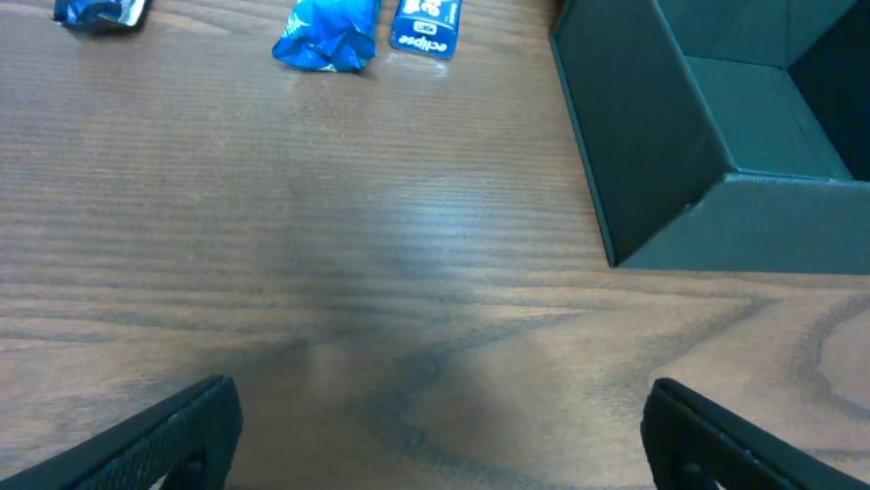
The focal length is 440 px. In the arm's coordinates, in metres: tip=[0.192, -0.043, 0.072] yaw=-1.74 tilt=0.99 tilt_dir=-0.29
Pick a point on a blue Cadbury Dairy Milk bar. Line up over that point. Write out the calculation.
Blue Cadbury Dairy Milk bar: at (418, 38)
Spot straight below the gripper: (393, 443)
Offset right in the picture ≈ 0.001 m
Offset up in the picture ≈ 0.222 m
Picture right, in the arm's axes = (cos(yaw), sin(yaw)) = (cos(-1.74), sin(-1.74)) = (-0.168, -0.986)
Picture up, in the arm's axes = (-sin(yaw), cos(yaw)) = (0.986, -0.168)
Move = offset right × picture right + offset up × picture up = 0.001 × (-0.168, -0.986) + 0.222 × (0.986, -0.168) = (0.219, -0.038) m
Goal = tip + move = (0.192, -0.043) + (0.219, -0.038) = (0.411, -0.081) m
Distance to move = √(0.219² + (-0.038)²) = 0.222 m
Lined up before moving (within 0.02 m)? 0.222 ≥ 0.02, so no
